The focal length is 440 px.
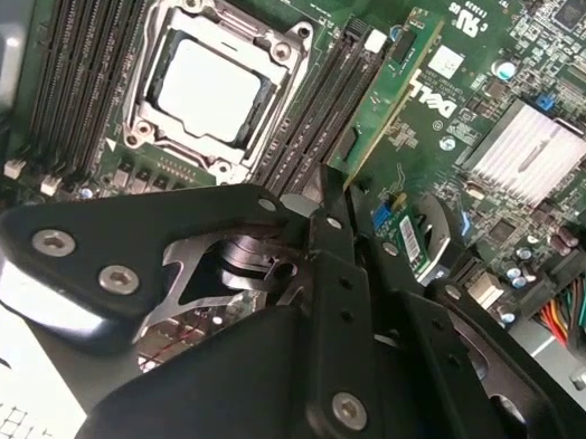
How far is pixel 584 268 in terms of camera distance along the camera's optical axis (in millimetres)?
230

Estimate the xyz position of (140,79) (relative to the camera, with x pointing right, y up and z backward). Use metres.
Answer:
(-0.077, 0.071, -0.225)

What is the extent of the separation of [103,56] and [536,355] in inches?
11.71

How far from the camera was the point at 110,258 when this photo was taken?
78 millimetres

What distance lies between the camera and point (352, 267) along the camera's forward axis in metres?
0.10

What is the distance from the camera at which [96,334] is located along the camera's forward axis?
0.232 feet

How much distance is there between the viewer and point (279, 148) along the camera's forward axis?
23.8 cm

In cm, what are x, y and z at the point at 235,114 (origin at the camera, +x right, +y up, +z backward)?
(-2.9, 5.4, -22.6)

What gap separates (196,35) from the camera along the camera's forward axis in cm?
20.8

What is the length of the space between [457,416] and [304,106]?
0.18 metres

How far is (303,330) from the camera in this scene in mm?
83

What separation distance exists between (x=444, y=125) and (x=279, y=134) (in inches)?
3.42

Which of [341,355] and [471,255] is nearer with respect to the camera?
[341,355]

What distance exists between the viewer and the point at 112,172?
25.7 centimetres

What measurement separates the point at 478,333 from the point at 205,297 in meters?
0.07

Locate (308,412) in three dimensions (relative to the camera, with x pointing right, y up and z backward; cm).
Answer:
(0.2, -2.7, -6.3)

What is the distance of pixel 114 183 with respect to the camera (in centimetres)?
26.0

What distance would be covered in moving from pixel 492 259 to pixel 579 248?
0.05m

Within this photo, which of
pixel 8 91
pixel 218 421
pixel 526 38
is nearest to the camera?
pixel 218 421

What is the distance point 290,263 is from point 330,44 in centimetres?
13.6

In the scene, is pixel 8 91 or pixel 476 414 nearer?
pixel 476 414

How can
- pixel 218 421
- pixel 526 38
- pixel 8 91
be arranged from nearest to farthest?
pixel 218 421 < pixel 526 38 < pixel 8 91

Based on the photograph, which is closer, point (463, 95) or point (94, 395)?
point (94, 395)
